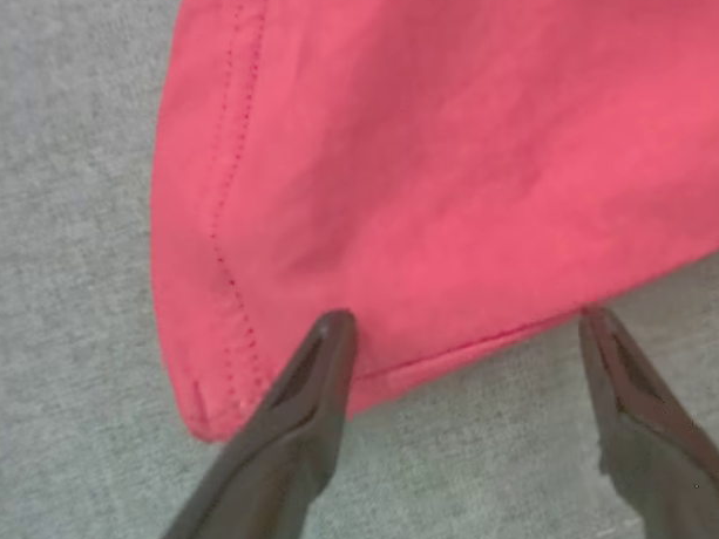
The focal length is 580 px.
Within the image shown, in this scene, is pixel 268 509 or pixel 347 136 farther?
pixel 347 136

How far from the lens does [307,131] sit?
11.1 centimetres

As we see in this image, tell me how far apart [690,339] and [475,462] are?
51 mm

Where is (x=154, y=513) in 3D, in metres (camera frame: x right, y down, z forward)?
(-0.039, 0.047, 0.116)

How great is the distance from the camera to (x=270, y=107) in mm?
116

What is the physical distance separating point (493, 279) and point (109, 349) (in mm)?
74

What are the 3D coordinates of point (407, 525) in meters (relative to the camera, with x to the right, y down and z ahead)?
(0.010, 0.052, 0.116)

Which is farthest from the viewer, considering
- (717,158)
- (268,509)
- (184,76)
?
(184,76)

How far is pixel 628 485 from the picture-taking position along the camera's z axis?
0.076m

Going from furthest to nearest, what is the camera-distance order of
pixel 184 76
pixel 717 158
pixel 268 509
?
pixel 184 76 > pixel 717 158 > pixel 268 509

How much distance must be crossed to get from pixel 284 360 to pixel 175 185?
4.0 cm

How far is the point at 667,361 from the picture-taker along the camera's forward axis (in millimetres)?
107

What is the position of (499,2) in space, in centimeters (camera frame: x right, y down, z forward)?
(2.8, -5.3, 11.2)

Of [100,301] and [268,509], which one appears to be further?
[100,301]

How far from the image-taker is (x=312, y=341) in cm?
9.5

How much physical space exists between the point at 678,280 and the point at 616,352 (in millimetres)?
33

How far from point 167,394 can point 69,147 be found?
0.173 ft

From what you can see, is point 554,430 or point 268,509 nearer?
point 268,509

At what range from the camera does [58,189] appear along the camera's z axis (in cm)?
12.3

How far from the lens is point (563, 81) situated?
0.112 m

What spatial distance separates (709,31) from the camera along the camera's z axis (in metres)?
0.110

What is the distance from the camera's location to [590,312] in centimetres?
9.7

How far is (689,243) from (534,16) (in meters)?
0.055
